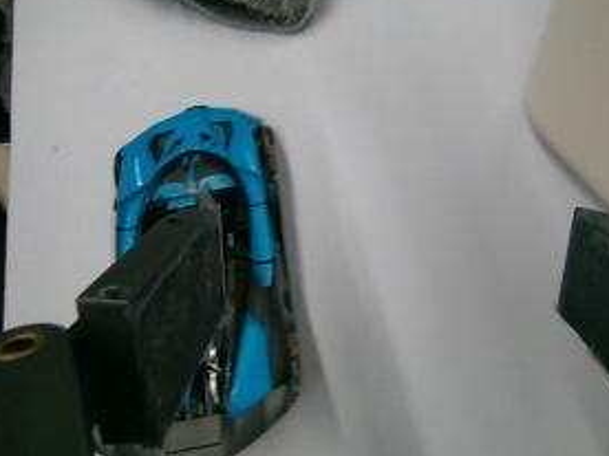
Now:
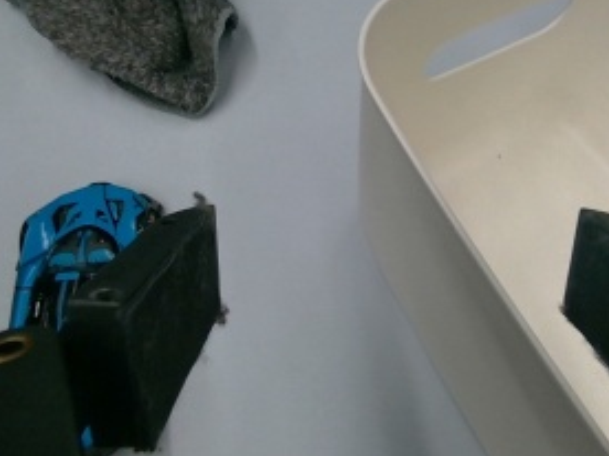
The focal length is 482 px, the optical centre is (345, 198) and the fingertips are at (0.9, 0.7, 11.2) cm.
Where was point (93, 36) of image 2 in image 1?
out of view
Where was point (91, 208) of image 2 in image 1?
[193, 132]
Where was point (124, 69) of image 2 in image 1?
out of view
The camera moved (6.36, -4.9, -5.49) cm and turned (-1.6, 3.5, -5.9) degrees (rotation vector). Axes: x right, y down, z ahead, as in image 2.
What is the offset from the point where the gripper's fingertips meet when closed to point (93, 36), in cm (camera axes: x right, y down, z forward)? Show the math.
Same point in image 1: out of view, so can't triangulate
Estimated depth ≈ 29.6 cm
Right of the camera ≈ -15.6 cm
Down from the camera ≈ -10.1 cm
From the fingertips = (right, down, depth) - fingertips = (-15.6, -10.1, 29.6) - (0.9, 0.7, 11.2) = (-16.5, -10.8, 18.4) cm
Between the fingers? no
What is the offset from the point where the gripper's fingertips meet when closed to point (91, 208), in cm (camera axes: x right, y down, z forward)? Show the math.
Same point in image 1: (193, 132)
Lens distortion: small
Corrected for the turn = (193, 132) rotated by (1.6, -3.5, 5.9) degrees = (168, 99)
Disparity in y = 99 - 208 = -109 px
Pixels from centre = 99 - 198 = -99 px
Depth = (focal length · move down - pixels from centre · move ahead) / disparity = (482 · (-4.9) - (-99) · (-5.49)) / (-109) = (-2361.8 - 543.51) / (-109) = -2905.31 / (-109) = 26.7 cm
Right of the camera ≈ -14.3 cm
Down from the camera ≈ 0.6 cm
From the fingertips = (right, down, depth) - fingertips = (-14.3, 0.6, 26.7) - (0.9, 0.7, 11.2) = (-15.2, -0.1, 15.5) cm
Between the fingers? no
